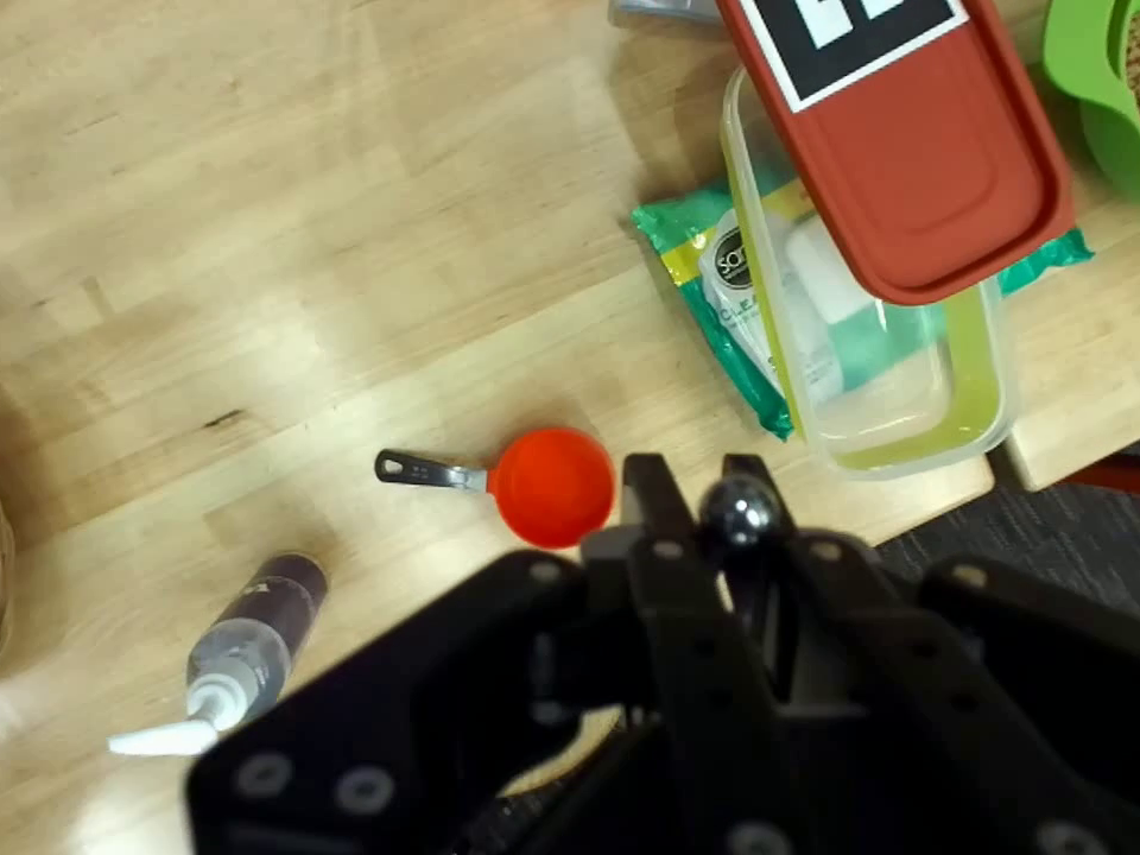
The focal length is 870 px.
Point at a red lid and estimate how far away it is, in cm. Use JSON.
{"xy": [893, 87], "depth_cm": 43.5}
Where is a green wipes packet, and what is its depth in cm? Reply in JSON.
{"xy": [688, 223], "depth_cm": 52.4}
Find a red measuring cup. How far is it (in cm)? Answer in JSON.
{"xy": [550, 482], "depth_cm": 53.8}
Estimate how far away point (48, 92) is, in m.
0.517
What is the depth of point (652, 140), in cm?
55.0
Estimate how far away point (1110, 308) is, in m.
0.581
